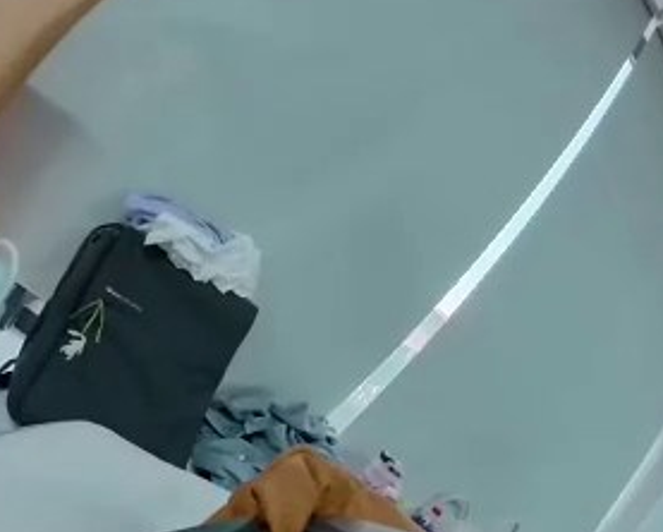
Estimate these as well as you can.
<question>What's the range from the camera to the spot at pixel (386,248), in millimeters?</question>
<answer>Looks like 837 millimeters.</answer>
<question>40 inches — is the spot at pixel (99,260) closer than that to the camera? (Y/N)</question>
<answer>Y.</answer>
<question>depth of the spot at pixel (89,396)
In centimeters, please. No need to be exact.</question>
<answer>Maybe 44 centimeters.</answer>
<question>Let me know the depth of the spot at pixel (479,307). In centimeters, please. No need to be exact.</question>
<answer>It's roughly 96 centimeters from the lens.</answer>
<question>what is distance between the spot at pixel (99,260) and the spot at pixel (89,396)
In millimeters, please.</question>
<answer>Just about 214 millimeters.</answer>
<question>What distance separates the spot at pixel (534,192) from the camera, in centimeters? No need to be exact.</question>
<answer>I'd estimate 99 centimeters.</answer>
